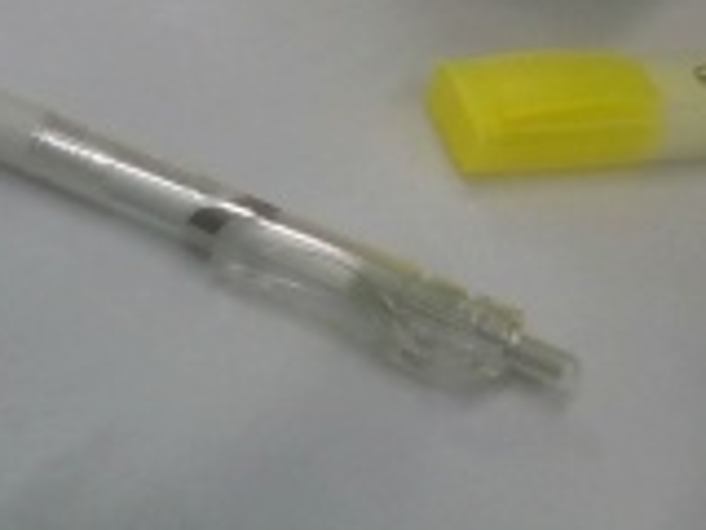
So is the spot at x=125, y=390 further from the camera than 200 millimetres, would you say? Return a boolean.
False
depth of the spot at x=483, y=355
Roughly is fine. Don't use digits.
One hundred fifty-nine millimetres.
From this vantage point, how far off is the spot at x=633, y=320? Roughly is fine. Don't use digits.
One hundred seventy-seven millimetres.
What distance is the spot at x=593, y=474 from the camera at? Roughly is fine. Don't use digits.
One hundred fifty-five millimetres.
